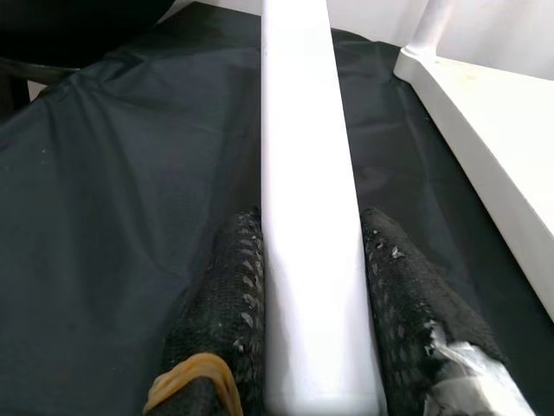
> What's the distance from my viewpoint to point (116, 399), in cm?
Approx. 13.2 cm.
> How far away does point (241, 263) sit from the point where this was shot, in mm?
Approx. 70 mm.
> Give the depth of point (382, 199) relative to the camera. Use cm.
Approx. 27.9 cm.
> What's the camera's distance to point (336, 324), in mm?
Approx. 73 mm.
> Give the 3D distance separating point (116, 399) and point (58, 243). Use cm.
Approx. 9.0 cm.
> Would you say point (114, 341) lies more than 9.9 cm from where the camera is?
Yep.
